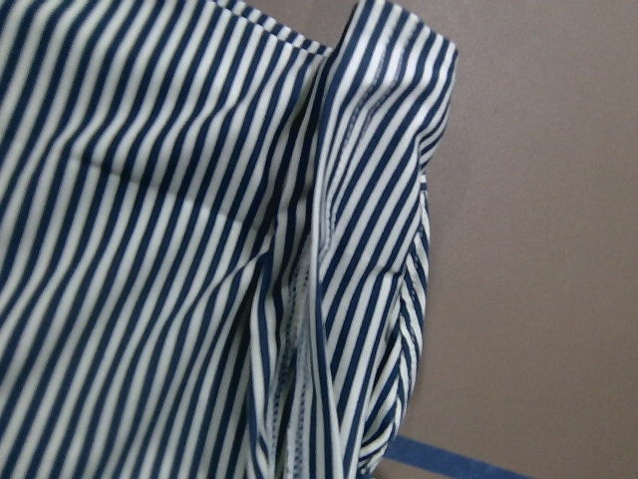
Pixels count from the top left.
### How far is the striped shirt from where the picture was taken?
The depth of the striped shirt is 0.162 m.

